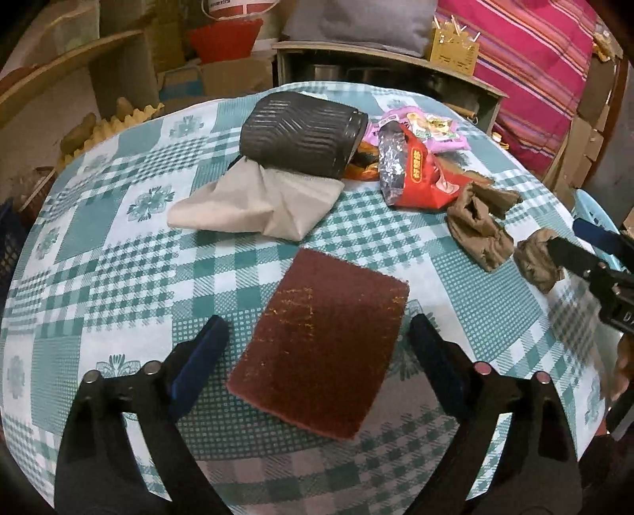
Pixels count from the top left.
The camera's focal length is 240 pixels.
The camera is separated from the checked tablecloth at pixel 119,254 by 5.5 inches.
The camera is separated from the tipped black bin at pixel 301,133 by 5.7 inches.
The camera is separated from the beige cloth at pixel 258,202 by 5.1 inches.
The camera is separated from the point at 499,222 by 6.9 inches.
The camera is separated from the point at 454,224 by 6.1 inches.
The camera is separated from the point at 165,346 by 4.2 inches.
